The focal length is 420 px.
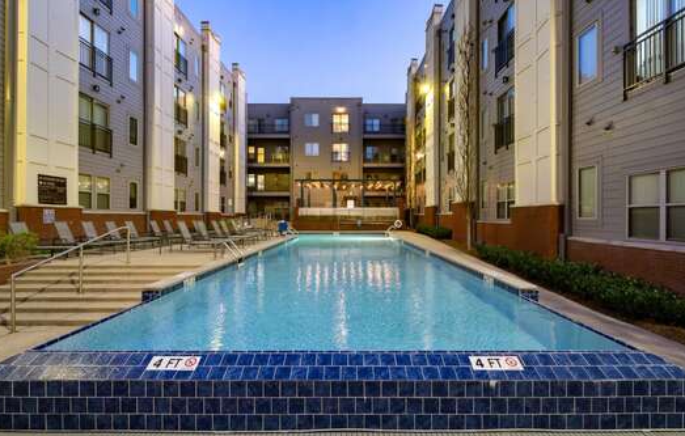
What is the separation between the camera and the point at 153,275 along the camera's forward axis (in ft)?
29.6

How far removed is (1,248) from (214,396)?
26.4 feet

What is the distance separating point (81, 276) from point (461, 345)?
719 centimetres

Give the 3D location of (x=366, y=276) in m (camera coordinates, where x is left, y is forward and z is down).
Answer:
(-0.61, 11.15, 1.56)

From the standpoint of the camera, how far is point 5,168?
11383 millimetres

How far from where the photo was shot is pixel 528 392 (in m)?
3.64

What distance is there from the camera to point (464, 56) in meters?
19.5

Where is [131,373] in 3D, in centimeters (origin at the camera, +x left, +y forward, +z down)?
(185, 360, 136)

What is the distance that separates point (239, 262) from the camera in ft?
40.8

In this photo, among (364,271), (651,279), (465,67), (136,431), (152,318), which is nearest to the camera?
(136,431)

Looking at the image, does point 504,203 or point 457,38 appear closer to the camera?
point 504,203

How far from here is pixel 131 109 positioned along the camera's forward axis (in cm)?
1852

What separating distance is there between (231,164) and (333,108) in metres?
13.7

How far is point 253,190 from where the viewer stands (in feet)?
142

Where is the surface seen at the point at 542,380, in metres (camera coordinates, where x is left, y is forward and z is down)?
(-1.72, 3.67, 1.39)

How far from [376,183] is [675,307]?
35.9 m

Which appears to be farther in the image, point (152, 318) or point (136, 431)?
point (152, 318)

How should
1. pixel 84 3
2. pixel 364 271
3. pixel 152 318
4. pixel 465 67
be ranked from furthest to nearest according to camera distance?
pixel 465 67 → pixel 84 3 → pixel 364 271 → pixel 152 318

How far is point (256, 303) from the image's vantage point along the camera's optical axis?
26.3 ft

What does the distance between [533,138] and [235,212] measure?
27.6 meters

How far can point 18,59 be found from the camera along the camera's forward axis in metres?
11.6

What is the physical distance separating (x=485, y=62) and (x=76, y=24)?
1587cm

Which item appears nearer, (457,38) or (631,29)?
(631,29)
